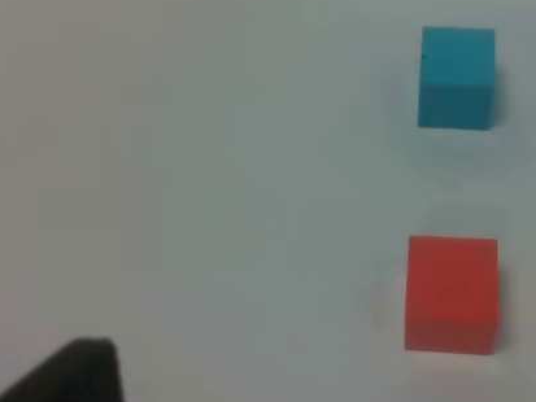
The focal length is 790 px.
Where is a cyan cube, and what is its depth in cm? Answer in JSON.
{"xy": [457, 75], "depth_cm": 41.5}
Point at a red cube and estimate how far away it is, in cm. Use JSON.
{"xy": [452, 292], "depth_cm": 34.5}
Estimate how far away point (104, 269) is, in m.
0.389
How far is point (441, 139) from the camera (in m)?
0.436
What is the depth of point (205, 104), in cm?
45.1
